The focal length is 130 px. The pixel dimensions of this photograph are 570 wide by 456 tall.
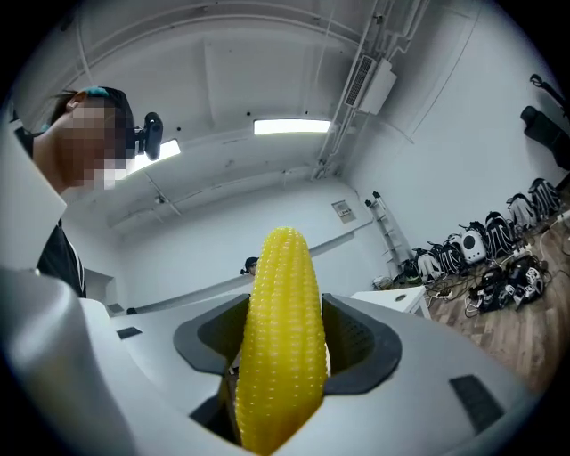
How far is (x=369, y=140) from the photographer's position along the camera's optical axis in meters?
2.35

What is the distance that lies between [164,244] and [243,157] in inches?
89.56

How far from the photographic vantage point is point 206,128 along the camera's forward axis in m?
1.61

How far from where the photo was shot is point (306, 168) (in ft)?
9.77

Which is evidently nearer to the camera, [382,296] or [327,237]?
[382,296]

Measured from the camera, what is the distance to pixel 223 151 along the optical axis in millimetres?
2033

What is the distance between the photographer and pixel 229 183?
2.32 meters

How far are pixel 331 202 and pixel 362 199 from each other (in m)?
0.89

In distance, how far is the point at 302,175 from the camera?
3.13 meters

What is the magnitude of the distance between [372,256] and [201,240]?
3492mm

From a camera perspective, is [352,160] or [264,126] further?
[352,160]

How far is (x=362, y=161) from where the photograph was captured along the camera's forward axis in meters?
2.71

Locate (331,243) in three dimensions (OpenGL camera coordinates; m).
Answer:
(0.938, -0.315, -2.657)

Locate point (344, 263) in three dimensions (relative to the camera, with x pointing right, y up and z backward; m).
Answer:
(1.160, -0.697, -2.508)

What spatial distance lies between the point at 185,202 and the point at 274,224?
6.023 feet

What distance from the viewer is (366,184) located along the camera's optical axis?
2858mm

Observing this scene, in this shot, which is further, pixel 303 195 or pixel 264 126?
pixel 303 195

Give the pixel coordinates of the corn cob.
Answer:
(281,329)
